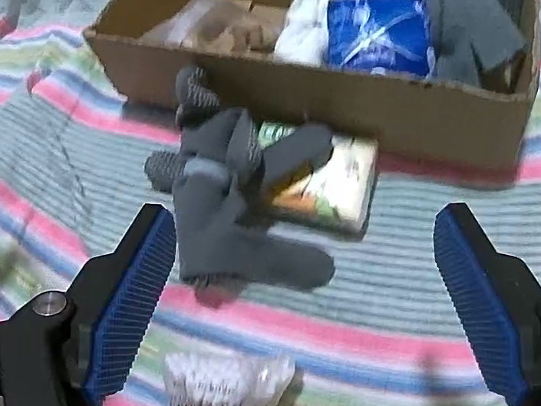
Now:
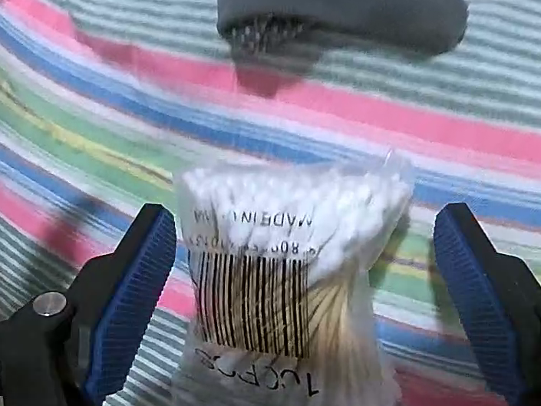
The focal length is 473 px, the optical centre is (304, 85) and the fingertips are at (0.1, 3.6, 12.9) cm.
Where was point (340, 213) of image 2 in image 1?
[252, 384]
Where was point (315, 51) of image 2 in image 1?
[241, 284]
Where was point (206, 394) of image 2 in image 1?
out of view
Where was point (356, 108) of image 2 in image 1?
[268, 318]
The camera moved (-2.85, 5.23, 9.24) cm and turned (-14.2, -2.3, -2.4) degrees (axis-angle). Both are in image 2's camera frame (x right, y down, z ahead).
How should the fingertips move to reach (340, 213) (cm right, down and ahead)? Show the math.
Same point in image 1: (252, 384)
Lens distortion: too large to triangulate
Depth ~ 11.2 cm
Right of the camera = (x - centre x) * depth / focal length = (340 - 304) * 11.2 / 473 = 0.9 cm
Down from the camera = (y - centre y) * depth / focal length = (213 - 85) * 11.2 / 473 = 3.0 cm
From the fingertips = (right, down, depth) - fingertips = (0.9, 3.0, 11.2) - (0.1, 3.6, 12.9) = (0.8, -0.6, -1.7) cm
Between the fingers? yes
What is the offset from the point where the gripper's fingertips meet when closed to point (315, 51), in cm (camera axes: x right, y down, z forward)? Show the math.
Same point in image 1: (241, 284)
Lens distortion: too large to triangulate
Depth ~ 15.2 cm
Right of the camera = (x - centre x) * depth / focal length = (315 - 304) * 15.2 / 473 = 0.4 cm
Down from the camera = (y - centre y) * depth / focal length = (51 - 85) * 15.2 / 473 = -1.1 cm
From the fingertips = (right, down, depth) - fingertips = (0.4, -1.1, 15.2) - (0.1, 3.6, 12.9) = (0.3, -4.7, 2.3) cm
Between the fingers? no
